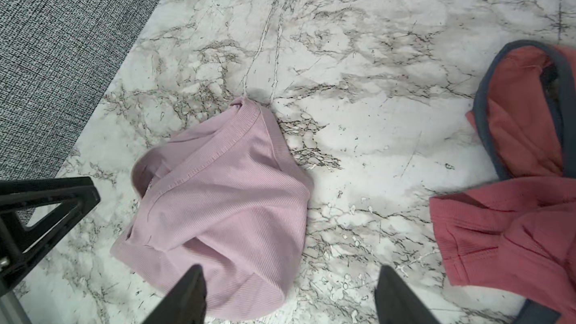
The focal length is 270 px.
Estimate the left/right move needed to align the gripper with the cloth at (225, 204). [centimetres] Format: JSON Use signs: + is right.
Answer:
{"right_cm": -6.9}
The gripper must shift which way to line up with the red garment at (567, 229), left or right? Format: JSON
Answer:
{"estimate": "right"}
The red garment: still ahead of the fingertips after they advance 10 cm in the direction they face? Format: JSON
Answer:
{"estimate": false}
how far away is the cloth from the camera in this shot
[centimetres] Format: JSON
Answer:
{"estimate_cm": 29.5}
